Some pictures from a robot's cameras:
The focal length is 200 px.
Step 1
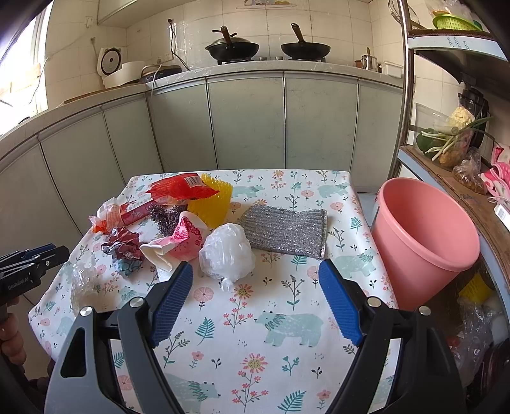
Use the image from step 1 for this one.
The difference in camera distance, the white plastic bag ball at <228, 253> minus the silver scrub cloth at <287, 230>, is -0.078 m.
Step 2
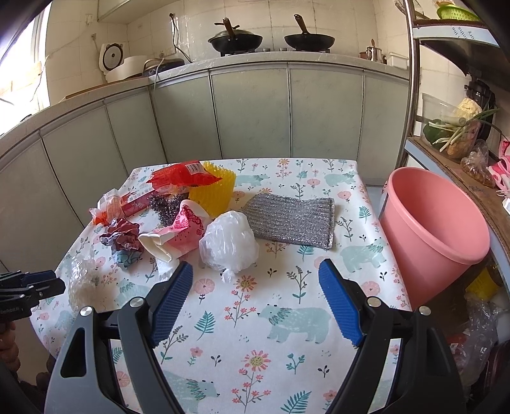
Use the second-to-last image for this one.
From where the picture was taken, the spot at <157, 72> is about 0.829 m away.
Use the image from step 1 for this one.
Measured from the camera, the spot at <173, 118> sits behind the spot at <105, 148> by 0.308 m.
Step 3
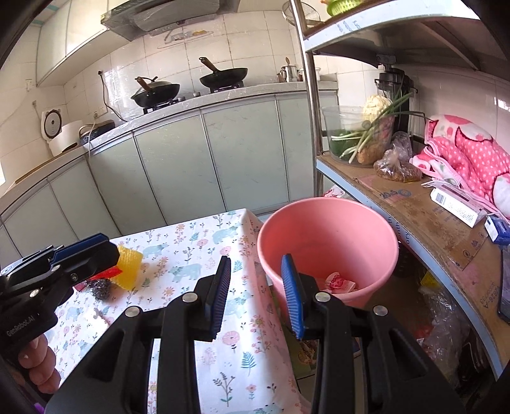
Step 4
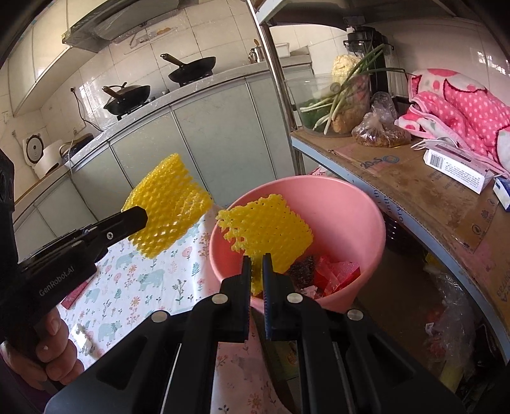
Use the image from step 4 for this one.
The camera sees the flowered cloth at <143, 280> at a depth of 0.282 m.
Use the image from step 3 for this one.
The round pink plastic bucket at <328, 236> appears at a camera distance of 0.398 m.
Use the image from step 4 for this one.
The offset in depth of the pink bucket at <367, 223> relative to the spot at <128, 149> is -0.604 m.
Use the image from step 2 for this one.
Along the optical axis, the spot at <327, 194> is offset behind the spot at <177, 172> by 0.085 m.
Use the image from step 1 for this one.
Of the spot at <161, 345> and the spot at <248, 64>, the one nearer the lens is the spot at <161, 345>.
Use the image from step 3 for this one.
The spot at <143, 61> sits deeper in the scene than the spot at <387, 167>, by 0.642 m.
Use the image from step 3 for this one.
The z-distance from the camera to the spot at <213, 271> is 0.313 m.
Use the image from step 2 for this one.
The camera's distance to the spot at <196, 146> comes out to 1.080 m.
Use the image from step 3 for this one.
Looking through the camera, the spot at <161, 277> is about 0.311 m away.
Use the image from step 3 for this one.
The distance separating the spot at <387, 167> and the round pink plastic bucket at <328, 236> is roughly 0.224 m.
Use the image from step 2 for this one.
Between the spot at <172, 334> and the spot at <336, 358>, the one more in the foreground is the spot at <336, 358>.
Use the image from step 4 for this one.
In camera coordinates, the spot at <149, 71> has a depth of 1.044 m.
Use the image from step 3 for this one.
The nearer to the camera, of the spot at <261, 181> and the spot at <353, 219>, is the spot at <353, 219>.
